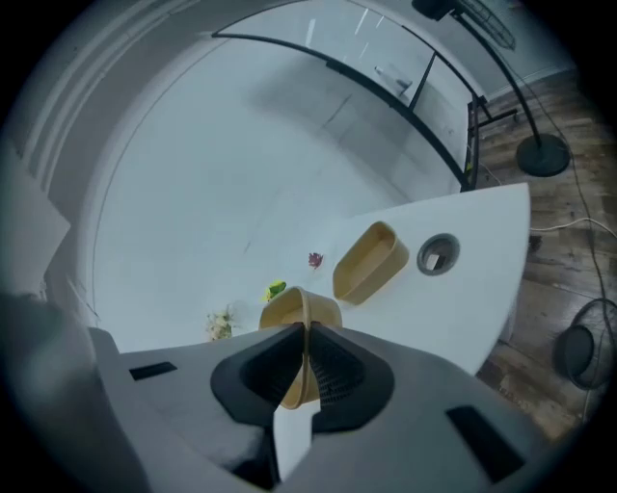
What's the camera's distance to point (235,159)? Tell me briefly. Looks like 536 millimetres.
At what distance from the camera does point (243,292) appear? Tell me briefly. I'd estimate 611 millimetres.
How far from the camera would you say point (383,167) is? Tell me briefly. Looks like 629 millimetres.
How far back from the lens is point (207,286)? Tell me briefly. About 586 millimetres.
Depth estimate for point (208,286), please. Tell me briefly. Around 586 millimetres.
